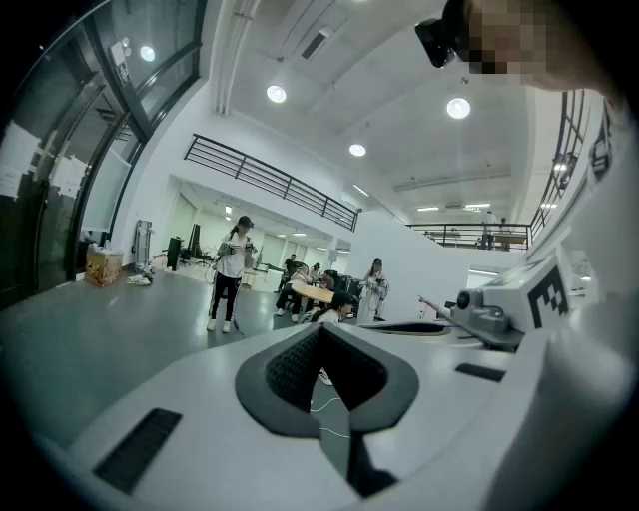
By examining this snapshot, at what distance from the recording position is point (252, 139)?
3662 millimetres

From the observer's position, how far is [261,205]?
401.0 cm

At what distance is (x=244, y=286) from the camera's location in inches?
166.28

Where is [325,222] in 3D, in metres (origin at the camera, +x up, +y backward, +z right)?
(1.089, -5.374, 0.194)

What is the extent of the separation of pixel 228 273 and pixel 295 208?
3.37m

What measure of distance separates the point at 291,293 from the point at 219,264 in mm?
1798

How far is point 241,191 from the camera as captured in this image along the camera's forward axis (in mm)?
3655

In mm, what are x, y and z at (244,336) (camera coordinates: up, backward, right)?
(-1164, -1777, -1046)

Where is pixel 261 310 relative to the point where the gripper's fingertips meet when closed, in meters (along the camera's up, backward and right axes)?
(-1.161, -2.762, -1.233)

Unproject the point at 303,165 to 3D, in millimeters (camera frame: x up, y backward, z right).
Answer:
(2998, -4752, -605)

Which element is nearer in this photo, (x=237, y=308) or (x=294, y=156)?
(x=237, y=308)

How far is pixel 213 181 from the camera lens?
3.19 metres

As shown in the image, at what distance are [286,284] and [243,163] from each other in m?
3.53

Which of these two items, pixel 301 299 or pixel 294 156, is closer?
pixel 301 299

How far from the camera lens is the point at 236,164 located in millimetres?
3434

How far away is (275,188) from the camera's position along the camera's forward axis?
4.13 m

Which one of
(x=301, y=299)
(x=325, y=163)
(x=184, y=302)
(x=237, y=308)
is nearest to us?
(x=184, y=302)

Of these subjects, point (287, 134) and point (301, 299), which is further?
point (287, 134)

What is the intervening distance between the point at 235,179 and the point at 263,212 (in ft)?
4.22

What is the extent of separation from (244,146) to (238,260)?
3.81 m

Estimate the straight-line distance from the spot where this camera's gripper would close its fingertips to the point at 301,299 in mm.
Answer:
3222

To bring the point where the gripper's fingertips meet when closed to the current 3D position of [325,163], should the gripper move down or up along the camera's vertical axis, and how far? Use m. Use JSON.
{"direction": "up", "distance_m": 3.420}

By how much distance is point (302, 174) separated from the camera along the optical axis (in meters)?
4.74

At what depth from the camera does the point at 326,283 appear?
3723mm

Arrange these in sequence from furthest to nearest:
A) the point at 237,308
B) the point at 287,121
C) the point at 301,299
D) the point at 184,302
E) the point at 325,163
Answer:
the point at 325,163
the point at 287,121
the point at 301,299
the point at 237,308
the point at 184,302

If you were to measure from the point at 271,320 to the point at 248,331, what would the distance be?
650mm
